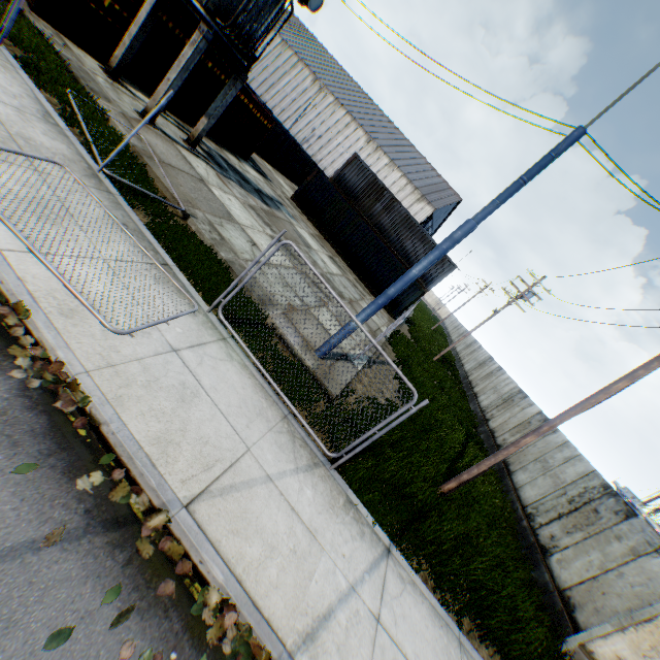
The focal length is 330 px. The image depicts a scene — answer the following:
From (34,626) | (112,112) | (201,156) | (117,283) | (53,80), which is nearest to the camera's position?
(34,626)

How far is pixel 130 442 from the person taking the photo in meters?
3.59

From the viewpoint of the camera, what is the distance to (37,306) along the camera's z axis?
12.5 feet

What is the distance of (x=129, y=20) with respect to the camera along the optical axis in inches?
460

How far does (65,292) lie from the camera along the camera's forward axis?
4234 millimetres

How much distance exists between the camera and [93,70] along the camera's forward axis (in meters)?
10.6

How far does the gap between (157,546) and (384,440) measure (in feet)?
20.1

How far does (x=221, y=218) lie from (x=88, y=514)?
9294 mm

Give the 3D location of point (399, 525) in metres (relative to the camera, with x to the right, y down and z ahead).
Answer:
(1.46, 4.09, 6.91)

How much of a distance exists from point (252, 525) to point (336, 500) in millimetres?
1949

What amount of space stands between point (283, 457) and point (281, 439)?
0.33m

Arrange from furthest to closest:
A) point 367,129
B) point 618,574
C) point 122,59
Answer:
1. point 367,129
2. point 122,59
3. point 618,574

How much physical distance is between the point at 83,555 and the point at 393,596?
4429 millimetres

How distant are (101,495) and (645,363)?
10191mm

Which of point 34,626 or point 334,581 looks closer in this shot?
point 34,626

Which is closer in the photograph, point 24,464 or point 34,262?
point 24,464

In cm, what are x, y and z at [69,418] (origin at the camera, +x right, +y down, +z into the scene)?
(-275, 93, 348)

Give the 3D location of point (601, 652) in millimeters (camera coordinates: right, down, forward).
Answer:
(6356, 7538, 7719)

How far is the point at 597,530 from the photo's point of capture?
9.88 m

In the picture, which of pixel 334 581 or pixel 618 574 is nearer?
pixel 334 581

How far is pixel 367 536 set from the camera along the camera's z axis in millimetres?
5598

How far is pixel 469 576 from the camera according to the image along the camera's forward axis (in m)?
7.43

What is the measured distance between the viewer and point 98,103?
29.5ft
